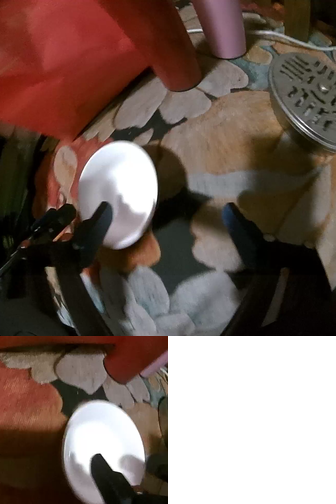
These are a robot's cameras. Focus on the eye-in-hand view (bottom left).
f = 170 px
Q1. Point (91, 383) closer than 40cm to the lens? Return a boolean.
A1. True

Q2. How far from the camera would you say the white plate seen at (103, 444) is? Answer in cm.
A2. ~19.7cm.

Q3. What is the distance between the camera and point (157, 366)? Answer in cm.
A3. ~32.0cm.

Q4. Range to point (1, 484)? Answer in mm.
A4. ~141mm.

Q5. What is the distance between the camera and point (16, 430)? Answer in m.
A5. ~0.167m.

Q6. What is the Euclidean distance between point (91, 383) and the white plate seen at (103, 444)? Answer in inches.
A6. ~4.0in.

